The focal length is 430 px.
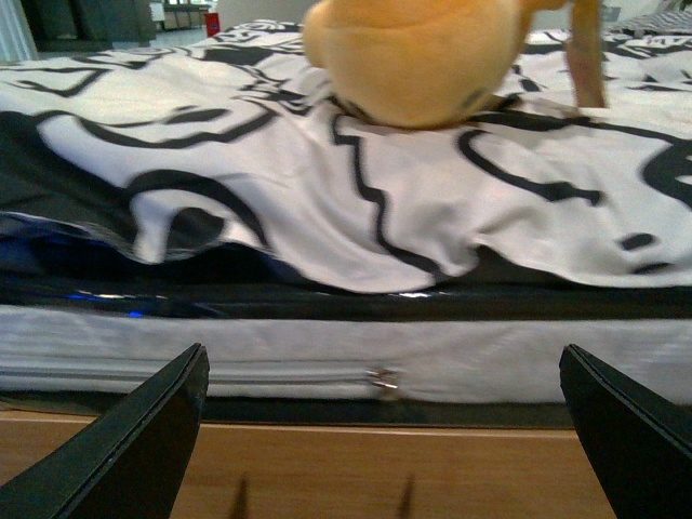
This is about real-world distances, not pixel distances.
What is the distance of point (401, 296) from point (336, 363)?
52mm

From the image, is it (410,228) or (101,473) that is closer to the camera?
(101,473)

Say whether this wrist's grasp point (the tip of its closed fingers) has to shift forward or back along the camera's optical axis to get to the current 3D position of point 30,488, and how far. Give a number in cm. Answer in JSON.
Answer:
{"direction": "back", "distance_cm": 4.0}

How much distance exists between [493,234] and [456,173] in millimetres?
38

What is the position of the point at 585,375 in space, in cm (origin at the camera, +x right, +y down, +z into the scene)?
(5.1, 2.4, 9.1)

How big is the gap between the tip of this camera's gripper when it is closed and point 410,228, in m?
0.115

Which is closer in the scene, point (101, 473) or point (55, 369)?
point (101, 473)

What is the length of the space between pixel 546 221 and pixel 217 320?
167mm

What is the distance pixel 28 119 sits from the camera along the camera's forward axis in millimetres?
219

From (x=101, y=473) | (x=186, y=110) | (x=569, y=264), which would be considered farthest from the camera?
(x=186, y=110)

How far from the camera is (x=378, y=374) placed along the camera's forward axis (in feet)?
0.748

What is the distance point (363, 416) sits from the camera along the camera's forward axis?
9.20 inches

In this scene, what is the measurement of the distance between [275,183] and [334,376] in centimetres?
10.5

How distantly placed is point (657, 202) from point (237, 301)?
0.694 feet

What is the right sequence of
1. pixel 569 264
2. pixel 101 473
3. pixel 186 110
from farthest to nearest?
pixel 186 110 > pixel 569 264 > pixel 101 473

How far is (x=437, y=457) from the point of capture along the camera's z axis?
0.770 ft

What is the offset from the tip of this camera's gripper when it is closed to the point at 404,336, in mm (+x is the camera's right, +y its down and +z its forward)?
(21, 14, 117)

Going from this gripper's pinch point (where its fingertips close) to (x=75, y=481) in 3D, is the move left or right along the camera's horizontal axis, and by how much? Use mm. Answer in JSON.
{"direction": "left", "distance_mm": 47}

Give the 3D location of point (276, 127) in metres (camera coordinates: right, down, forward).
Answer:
(-0.040, -0.077, 0.242)

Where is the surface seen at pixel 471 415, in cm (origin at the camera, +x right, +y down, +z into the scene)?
(6.7, 8.2, 23.1)

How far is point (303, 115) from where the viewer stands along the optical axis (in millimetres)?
277

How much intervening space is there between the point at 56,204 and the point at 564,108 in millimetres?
322

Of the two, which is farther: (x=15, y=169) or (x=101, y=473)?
(x=15, y=169)

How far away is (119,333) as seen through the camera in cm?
22.0

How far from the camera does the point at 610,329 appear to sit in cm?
20.5

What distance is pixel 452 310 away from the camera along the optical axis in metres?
0.208

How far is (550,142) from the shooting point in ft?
0.811
